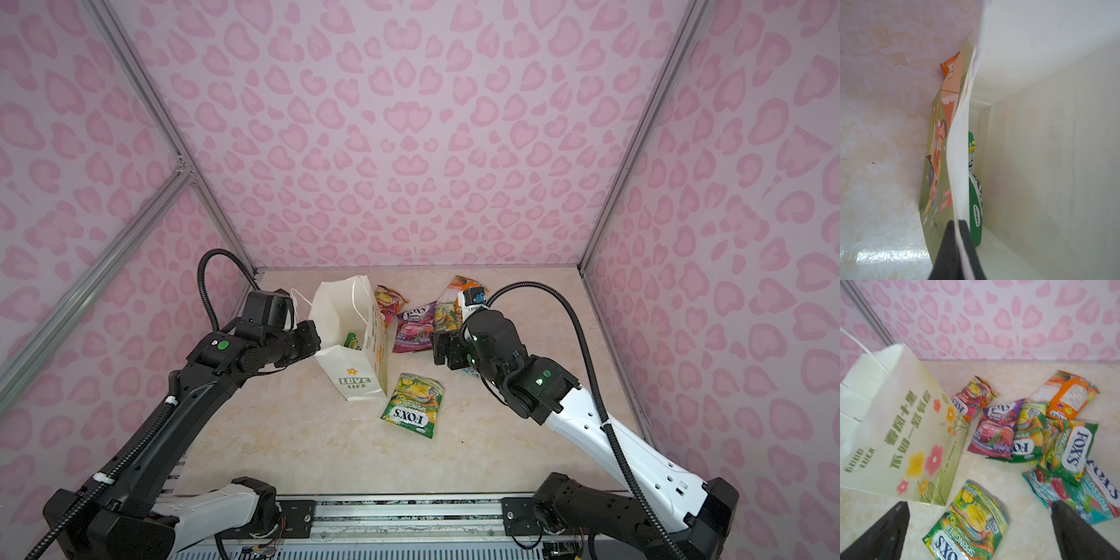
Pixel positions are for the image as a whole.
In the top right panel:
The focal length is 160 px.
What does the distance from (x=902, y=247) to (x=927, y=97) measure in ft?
0.864

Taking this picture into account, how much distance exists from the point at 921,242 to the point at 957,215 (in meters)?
0.251

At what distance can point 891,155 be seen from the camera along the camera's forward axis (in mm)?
261

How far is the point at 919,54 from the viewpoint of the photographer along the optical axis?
30.5 centimetres

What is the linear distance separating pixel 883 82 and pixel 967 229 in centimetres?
28.8

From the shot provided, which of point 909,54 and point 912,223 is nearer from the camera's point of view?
point 912,223

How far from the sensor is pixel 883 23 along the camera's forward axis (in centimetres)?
27.4

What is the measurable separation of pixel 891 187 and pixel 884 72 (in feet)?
0.646

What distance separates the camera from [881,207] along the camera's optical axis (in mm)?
246

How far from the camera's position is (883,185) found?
250mm

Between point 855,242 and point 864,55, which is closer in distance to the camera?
point 855,242

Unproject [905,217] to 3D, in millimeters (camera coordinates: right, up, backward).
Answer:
(-134, -131, -264)

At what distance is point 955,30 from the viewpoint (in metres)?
0.353

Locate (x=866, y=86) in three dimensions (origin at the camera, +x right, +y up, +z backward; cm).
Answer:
(-20.2, 8.9, -25.0)

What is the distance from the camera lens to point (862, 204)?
0.762 feet

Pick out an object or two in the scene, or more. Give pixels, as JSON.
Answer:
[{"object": "bag", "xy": [975, 193]}]

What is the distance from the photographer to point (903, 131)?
0.904 ft

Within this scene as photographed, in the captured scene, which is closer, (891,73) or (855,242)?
(855,242)
